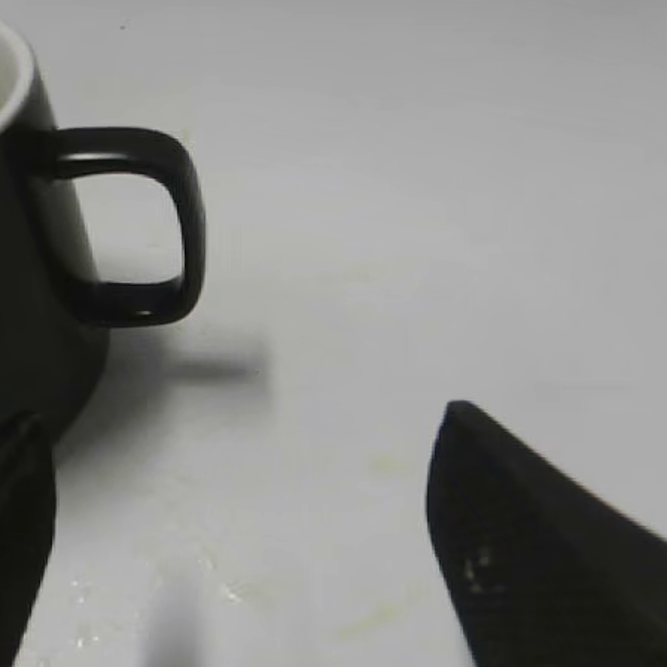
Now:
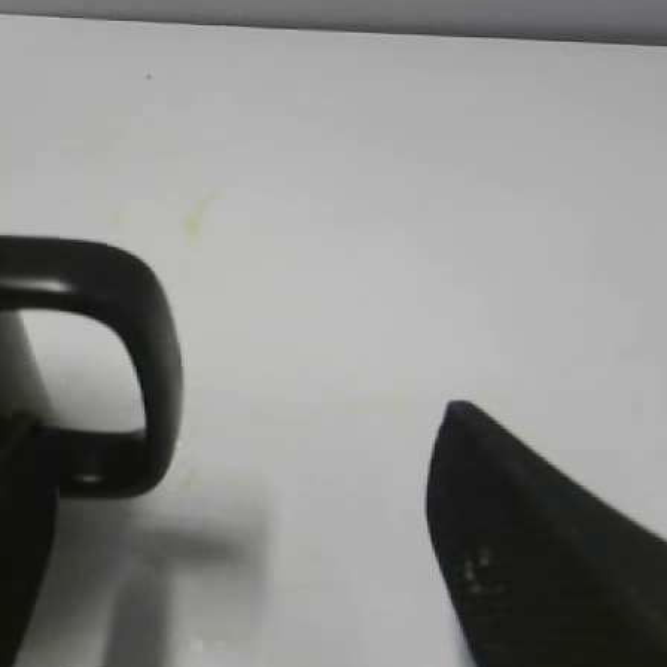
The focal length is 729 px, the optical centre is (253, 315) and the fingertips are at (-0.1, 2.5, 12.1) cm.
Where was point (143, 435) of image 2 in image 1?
[180, 276]
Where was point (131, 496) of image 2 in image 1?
[167, 323]
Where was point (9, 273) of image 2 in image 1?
[94, 149]
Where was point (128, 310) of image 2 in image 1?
[174, 171]
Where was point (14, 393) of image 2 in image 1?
[77, 260]
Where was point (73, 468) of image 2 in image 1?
[131, 306]
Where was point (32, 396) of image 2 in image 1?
[87, 264]
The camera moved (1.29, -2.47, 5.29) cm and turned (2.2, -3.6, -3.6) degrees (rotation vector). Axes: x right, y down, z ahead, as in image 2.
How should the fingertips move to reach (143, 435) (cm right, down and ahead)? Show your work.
In image 1: (180, 276)
Lens distortion: small
Corrected for the turn = (180, 276) rotated by (-2.2, 3.6, 3.6) degrees = (228, 301)
Disparity in y = 301 - 435 = -134 px
Pixels from centre = 301 - 315 = -14 px
Depth = (focal length * move down - pixels from centre * move ahead) / disparity = (729 * (-2.47) - (-14) * 5.29) / (-134) = (-1800.63 - (-74.06)) / (-134) = -1726.57 / (-134) = 12.9 cm
Right of the camera = (x - centre x) * depth / focal length = (143 - 253) * 12.9 / 729 = -1.9 cm
Down from the camera = (y - centre y) * depth / focal length = (435 - 315) * 12.9 / 729 = 2.1 cm
Offset = (right, down, depth) - fingertips = (-1.9, 2.1, 12.9) - (-0.1, 2.5, 12.1) = (-1.8, -0.4, 0.8) cm
Is that point where the fingertips would close? maybe
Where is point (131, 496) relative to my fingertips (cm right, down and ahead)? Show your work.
In image 1: (167, 323)
Lens distortion: small
Corrected for the turn = (167, 323) rotated by (-2.2, 3.6, 3.6) degrees = (212, 347)
Disparity in y = 347 - 496 = -149 px
Pixels from centre = 347 - 315 = 32 px
Depth = (focal length * move down - pixels from centre * move ahead) / disparity = (729 * (-2.47) - 32 * 5.29) / (-149) = (-1800.63 - 169.28) / (-149) = -1969.91 / (-149) = 13.2 cm
Right of the camera = (x - centre x) * depth / focal length = (131 - 253) * 13.2 / 729 = -2.2 cm
Down from the camera = (y - centre y) * depth / focal length = (496 - 315) * 13.2 / 729 = 3.3 cm
Offset = (right, down, depth) - fingertips = (-2.2, 3.3, 13.2) - (-0.1, 2.5, 12.1) = (-2.1, 0.8, 1.1) cm
Is that point where the fingertips would close? maybe
